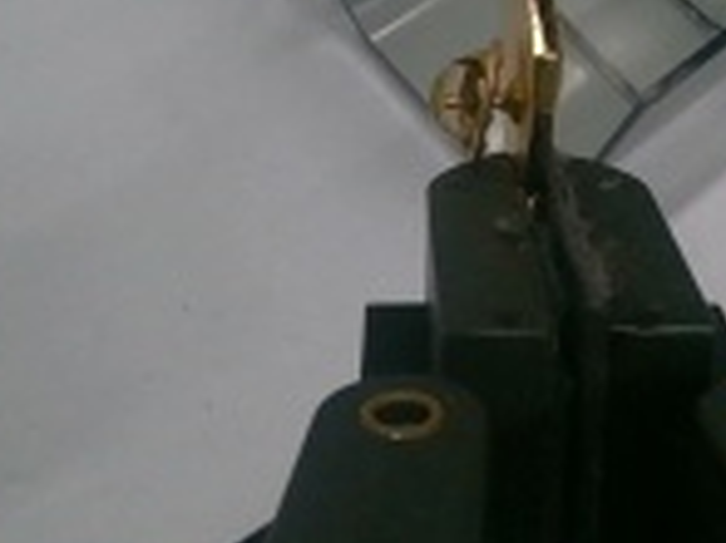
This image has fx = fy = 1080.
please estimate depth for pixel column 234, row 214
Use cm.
18cm from the camera.
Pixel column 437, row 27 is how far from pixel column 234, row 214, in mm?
roughly 54mm
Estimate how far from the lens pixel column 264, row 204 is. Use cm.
The depth is 18cm.
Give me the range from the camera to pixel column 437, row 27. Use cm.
I'd estimate 20cm.
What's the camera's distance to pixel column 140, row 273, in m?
I'd say 0.17m.
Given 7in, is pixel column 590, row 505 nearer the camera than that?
yes
